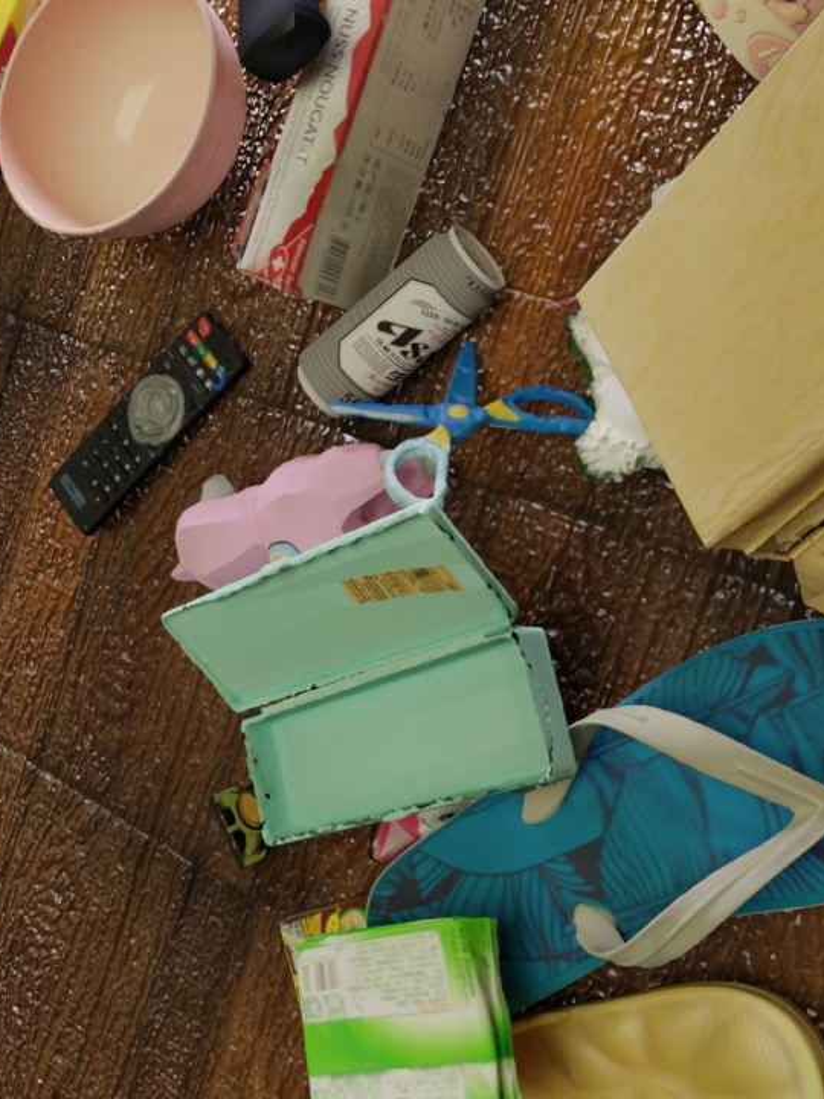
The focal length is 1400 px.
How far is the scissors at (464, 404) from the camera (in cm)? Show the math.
Edges: (332, 413), (573, 392)
Real span across the view ≈ 11.2 cm
Apparent span = sqrt((573 - 332)^2 + (413 - 392)^2) = 242 px
Depth = focal length * real span / apparent span = 1400 * 11.2 / 242 = 64.8 cm
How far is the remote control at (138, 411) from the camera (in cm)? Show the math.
Edges: (229, 335), (65, 510)
Real span across the view ≈ 13.6 cm
Apparent span = sqrt((229 - 65)^2 + (510 - 335)^2) = 240 px
Depth = focal length * real span / apparent span = 1400 * 13.6 / 240 = 79.3 cm
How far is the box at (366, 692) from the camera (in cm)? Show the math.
Edges: (245, 758), (544, 634)
Real span across the view ≈ 14.7 cm
Apparent span = sqrt((544 - 245)^2 + (758 - 634)^2) = 324 px
Depth = focal length * real span / apparent span = 1400 * 14.7 / 324 = 63.5 cm
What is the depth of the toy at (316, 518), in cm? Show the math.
Edges: (172, 577), (430, 462)
Real span across the view ≈ 14.2 cm
Apparent span = sqrt((430 - 172)^2 + (577 - 462)^2) = 282 px
Depth = focal length * real span / apparent span = 1400 * 14.2 / 282 = 70.5 cm
